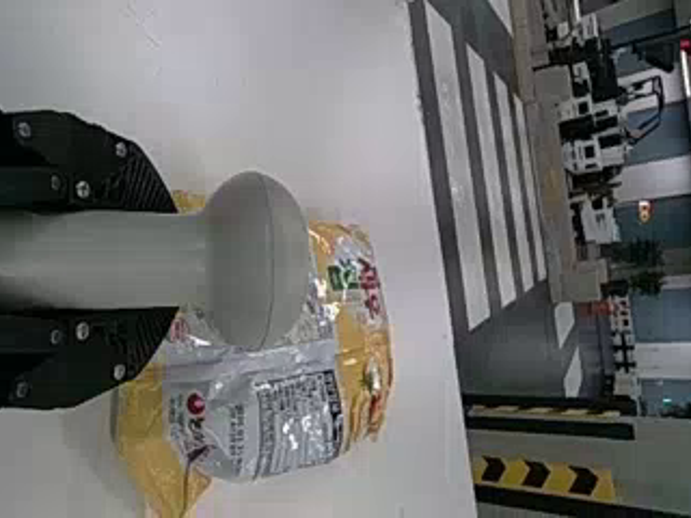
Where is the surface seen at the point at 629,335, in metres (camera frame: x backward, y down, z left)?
(-13.017, 2.085, -7.690)

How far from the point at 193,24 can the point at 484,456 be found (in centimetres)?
242.0

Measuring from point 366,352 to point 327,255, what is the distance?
0.07 m

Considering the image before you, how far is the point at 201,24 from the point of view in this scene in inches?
12.85

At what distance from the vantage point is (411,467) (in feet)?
1.71

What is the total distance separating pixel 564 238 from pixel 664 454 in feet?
16.66

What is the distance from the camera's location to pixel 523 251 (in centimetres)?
500.6

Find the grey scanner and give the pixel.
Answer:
[255, 260]

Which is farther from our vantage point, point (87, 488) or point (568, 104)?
point (568, 104)

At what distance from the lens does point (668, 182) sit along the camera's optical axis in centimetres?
1266.3

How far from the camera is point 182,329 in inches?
8.96

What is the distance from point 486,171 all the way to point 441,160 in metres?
1.14

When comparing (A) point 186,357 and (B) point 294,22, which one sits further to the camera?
(B) point 294,22

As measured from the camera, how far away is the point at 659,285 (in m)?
12.72

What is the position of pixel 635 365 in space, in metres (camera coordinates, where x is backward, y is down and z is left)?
(-12.894, 2.879, -7.790)

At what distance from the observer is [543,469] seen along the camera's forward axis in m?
2.14

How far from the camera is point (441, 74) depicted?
3305 millimetres

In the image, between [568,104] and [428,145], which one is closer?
[428,145]
